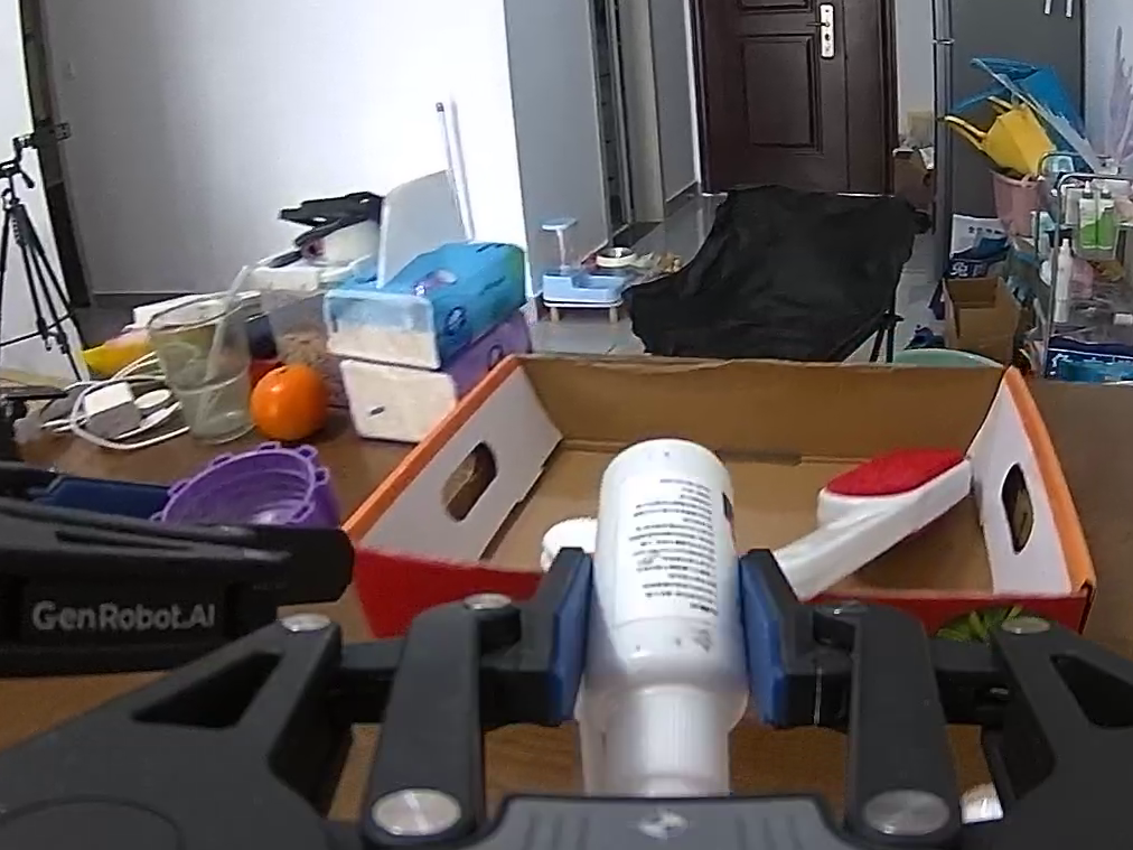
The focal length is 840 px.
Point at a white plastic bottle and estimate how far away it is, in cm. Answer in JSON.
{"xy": [659, 708], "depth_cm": 10.9}
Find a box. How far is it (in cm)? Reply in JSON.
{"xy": [983, 308], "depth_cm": 233.3}
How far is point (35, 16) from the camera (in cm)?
326.8
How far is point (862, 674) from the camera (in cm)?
8.1
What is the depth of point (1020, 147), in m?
2.35
